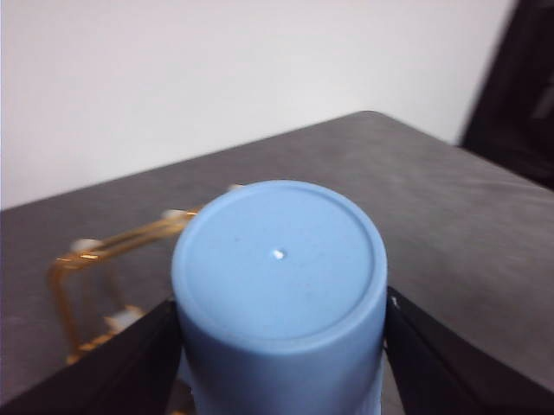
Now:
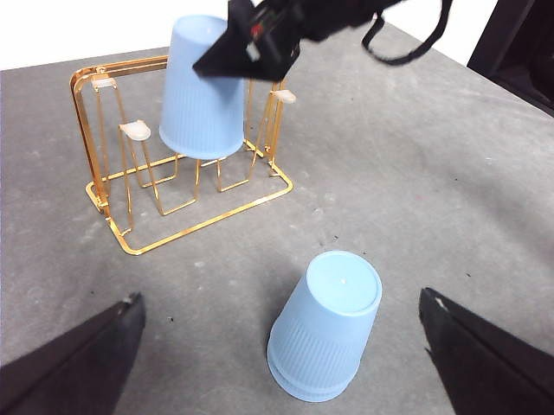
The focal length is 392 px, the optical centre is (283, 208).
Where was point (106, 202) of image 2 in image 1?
hidden
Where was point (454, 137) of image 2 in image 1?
[473, 236]
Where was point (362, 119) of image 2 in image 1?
hidden
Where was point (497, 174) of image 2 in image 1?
[529, 277]
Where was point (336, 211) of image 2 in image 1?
hidden
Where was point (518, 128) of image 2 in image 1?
[535, 216]
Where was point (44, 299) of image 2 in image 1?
out of view
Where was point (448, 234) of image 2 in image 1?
hidden
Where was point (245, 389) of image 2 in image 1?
out of view
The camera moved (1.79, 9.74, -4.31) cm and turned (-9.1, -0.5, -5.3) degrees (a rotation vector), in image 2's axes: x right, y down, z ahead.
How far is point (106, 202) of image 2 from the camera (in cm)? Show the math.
Match in image 1: hidden, so can't triangulate
Depth by eye ≈ 43.4 cm
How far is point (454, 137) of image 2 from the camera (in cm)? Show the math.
Match in image 1: (473, 236)
Lens distortion: small
Corrected for the turn = (473, 236) rotated by (9.1, 0.5, 5.3) degrees = (476, 191)
Parallax in y = 191 − 137 = 54 px
Pixels from centre = 191 − 208 = -17 px
Depth = (focal length × move down − pixels from centre × move ahead) ÷ parallax = (392 × 9.74 − (-17) × (-4.31)) ÷ 54 = (3818.08 − 73.27) ÷ 54 = 3744.81 ÷ 54 = 69.3 cm
